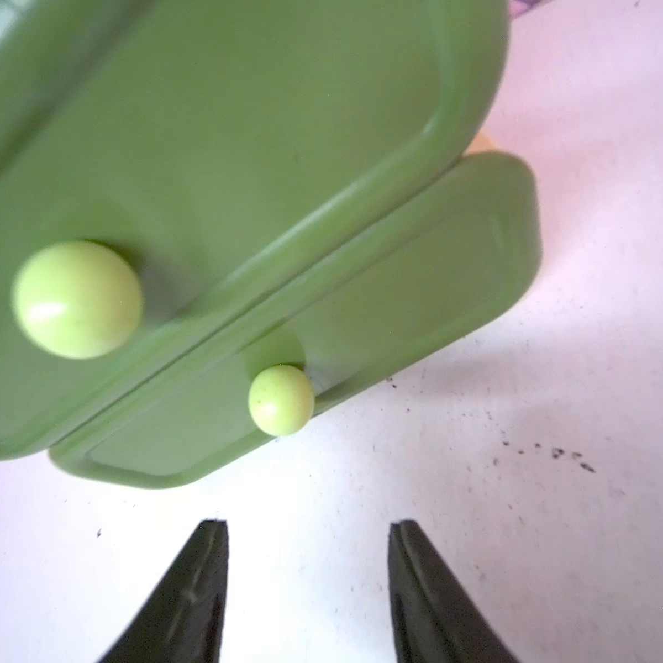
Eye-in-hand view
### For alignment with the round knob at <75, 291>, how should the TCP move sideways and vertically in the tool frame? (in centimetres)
Left: 4.7 cm; up: 6.2 cm.

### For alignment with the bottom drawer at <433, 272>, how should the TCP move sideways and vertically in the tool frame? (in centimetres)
Right: 3.5 cm; up: 5.3 cm.

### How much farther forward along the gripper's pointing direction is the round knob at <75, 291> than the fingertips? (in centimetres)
Approximately 0.5 cm.

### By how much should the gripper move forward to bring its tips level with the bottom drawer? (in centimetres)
Approximately 4.5 cm.

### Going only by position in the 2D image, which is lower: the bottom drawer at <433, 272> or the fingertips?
The fingertips.

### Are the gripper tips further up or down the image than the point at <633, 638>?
Up.

